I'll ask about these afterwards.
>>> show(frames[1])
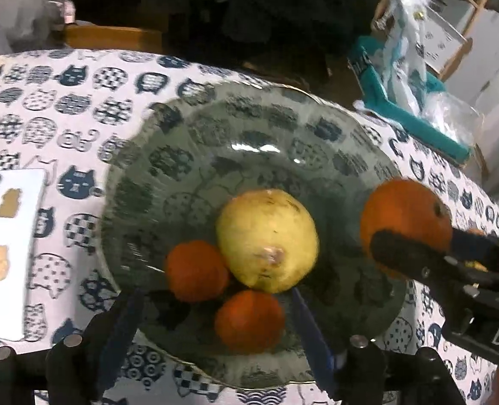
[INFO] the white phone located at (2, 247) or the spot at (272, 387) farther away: the white phone located at (2, 247)
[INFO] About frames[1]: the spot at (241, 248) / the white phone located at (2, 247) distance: 203 mm
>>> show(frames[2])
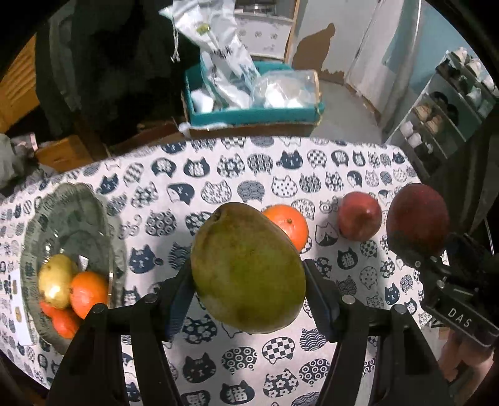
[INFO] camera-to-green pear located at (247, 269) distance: 77 mm
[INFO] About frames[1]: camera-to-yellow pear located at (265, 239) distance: 149 mm
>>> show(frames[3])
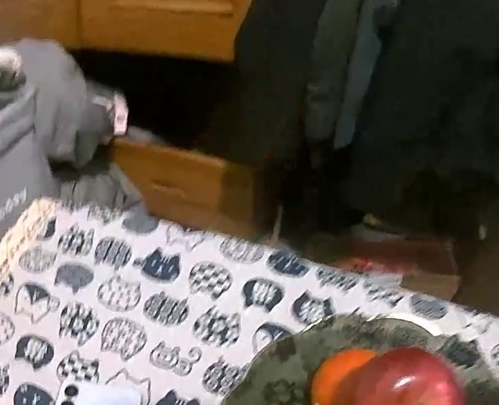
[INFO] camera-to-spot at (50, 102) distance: 647 mm
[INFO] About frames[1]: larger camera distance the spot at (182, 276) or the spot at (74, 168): the spot at (74, 168)
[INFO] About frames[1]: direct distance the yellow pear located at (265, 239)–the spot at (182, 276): 58 mm
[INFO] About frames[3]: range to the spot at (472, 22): 435 mm
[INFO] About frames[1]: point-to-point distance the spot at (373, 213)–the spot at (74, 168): 248 mm
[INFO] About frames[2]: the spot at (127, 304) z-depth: 175 mm
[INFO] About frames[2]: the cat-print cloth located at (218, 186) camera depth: 270 mm
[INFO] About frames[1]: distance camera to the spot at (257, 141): 265 mm
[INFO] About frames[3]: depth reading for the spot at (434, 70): 464 mm
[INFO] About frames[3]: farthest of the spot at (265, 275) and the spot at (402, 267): the spot at (402, 267)
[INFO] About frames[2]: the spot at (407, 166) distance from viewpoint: 342 mm
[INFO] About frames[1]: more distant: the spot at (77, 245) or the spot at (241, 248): the spot at (77, 245)
